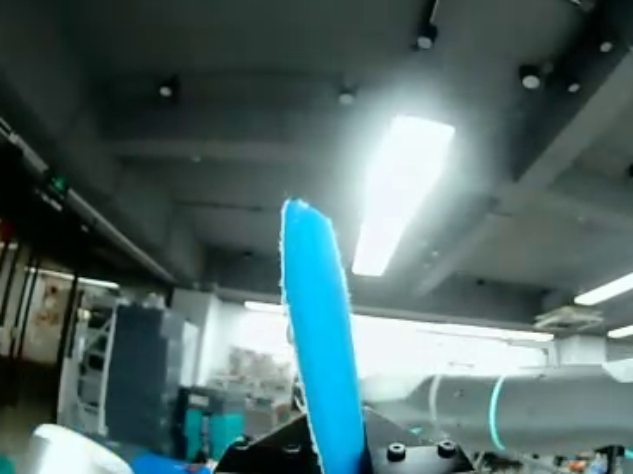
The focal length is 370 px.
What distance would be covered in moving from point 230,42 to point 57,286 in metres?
3.858

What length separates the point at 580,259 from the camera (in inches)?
117.60

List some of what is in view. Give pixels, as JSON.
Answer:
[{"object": "insole", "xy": [309, 324]}]

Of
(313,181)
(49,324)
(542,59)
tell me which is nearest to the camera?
(542,59)

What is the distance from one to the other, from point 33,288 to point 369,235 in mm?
4098

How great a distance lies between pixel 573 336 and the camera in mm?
4274

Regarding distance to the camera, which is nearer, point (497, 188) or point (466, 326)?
point (497, 188)

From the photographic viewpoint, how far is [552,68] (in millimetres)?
1544

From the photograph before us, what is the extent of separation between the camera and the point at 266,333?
15.261 ft

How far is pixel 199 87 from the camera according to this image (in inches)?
90.35

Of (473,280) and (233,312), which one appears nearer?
(473,280)

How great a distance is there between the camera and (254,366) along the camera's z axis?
4482 millimetres

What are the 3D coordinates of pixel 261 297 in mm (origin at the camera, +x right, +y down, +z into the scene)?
(-697, 748, 4512)

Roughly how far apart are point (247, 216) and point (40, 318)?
118.71 inches

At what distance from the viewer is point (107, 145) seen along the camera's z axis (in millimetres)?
2615

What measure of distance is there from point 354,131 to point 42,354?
4.379 m

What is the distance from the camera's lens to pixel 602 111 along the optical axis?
1299 millimetres

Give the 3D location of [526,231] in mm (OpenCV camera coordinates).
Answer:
(1830, -90, 2822)
